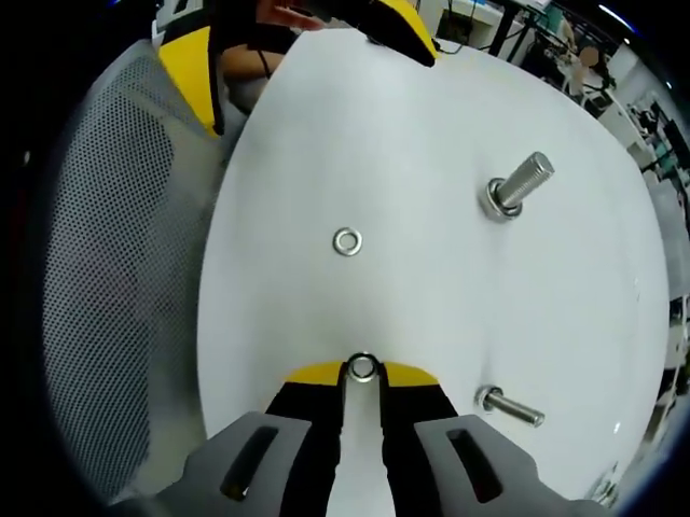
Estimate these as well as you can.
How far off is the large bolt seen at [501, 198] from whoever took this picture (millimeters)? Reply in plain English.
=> Seen from the camera, the large bolt seen at [501, 198] lies at a depth of 135 mm.
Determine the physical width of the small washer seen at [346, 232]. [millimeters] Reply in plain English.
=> To grasp the small washer seen at [346, 232], the gripper must open about 18 mm.
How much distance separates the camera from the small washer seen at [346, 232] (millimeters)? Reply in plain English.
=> Along the camera's viewing axis, the small washer seen at [346, 232] is 149 mm out.
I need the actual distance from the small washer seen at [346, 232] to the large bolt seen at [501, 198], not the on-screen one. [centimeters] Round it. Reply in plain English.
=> Measured in 3D, the distance from the small washer seen at [346, 232] to the large bolt seen at [501, 198] is 12 cm.
